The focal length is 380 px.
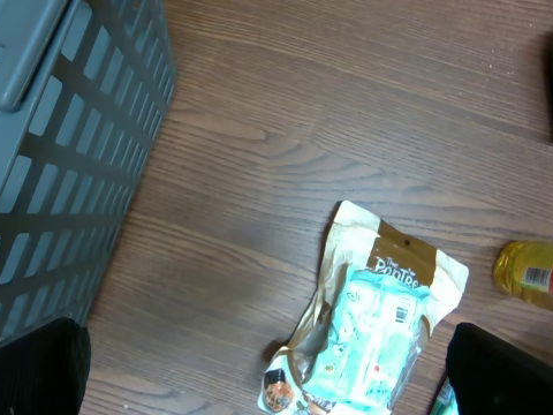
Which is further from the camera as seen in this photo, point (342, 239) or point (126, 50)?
point (342, 239)

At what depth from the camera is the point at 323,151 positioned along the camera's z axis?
40.1 centimetres

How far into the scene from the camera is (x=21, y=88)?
0.425ft

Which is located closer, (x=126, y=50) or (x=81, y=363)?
(x=81, y=363)

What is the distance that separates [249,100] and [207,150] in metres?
0.07

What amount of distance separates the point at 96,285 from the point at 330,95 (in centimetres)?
30.8

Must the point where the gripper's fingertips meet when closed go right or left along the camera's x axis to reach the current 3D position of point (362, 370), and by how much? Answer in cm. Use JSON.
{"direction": "right", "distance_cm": 8.3}

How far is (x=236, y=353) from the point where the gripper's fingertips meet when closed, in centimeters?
31.4

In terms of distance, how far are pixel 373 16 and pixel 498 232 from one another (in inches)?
10.58

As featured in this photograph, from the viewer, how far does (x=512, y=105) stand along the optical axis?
414mm

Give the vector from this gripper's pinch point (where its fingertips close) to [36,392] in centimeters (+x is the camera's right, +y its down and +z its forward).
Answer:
(-4.6, 0.5, -1.9)

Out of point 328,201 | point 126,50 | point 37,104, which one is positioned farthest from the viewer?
point 328,201

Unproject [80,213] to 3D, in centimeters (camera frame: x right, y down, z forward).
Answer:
(-13.4, 0.4, 24.9)

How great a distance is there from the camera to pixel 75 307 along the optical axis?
0.31 metres

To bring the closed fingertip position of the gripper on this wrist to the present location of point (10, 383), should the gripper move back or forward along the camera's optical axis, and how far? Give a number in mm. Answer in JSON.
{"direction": "back", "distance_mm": 27}

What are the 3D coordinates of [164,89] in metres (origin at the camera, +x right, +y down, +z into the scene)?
(-0.104, -0.109, 0.342)

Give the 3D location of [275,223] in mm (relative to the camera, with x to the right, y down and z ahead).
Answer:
(-1, 16, 394)

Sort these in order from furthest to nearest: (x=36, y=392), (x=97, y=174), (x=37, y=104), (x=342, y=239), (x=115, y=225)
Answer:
(x=342, y=239) > (x=115, y=225) > (x=97, y=174) > (x=37, y=104) > (x=36, y=392)

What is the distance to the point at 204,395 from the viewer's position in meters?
0.38

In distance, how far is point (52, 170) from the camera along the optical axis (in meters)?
0.19

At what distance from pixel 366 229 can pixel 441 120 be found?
15.0 centimetres

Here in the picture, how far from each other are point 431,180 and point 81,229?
0.34m

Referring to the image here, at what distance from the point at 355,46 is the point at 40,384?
0.42 meters

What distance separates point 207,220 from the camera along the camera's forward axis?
39.1 cm

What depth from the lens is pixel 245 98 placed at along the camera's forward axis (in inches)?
15.77

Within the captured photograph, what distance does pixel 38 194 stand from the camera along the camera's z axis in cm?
18.5

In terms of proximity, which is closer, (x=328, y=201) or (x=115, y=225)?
(x=115, y=225)
